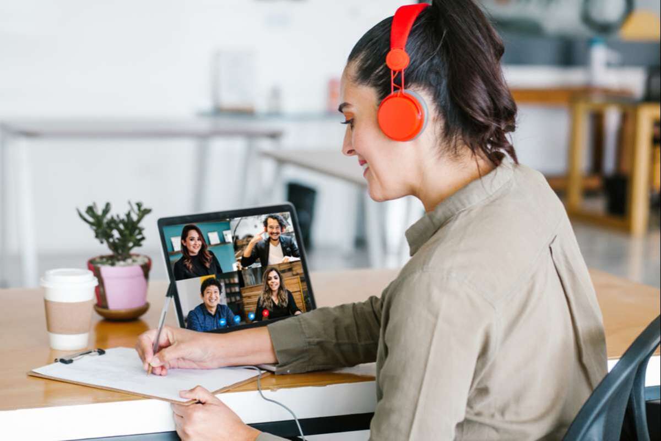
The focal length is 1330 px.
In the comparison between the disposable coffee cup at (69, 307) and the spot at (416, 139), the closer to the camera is the spot at (416, 139).
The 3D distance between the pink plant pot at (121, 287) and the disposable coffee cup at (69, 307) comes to 0.13 metres.
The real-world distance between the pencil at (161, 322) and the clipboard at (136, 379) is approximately 0.07 metres.
